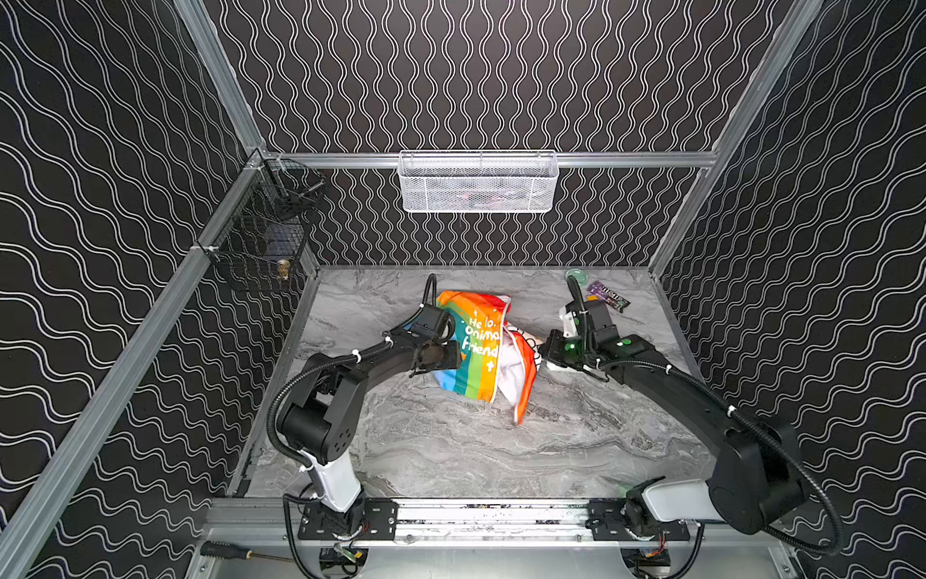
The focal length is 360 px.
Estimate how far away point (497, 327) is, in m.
0.94
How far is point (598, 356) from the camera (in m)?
0.63
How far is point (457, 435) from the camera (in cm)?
87.4
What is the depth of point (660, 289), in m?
1.23
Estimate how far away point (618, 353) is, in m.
0.60
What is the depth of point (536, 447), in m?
0.86
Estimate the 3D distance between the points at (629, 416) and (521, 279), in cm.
51.7
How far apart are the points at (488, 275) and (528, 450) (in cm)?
57.4
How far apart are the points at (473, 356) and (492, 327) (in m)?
0.09
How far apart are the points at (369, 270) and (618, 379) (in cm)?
87.6
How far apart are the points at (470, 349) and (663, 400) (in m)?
0.46
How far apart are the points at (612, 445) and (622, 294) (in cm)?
49.3
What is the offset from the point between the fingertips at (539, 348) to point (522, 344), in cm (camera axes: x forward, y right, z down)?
1.7, -3.9, -0.6
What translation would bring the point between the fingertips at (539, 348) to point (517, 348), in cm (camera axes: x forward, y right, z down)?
2.3, -5.0, 0.3
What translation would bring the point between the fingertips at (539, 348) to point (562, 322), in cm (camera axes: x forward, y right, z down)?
-6.6, 3.8, -6.5
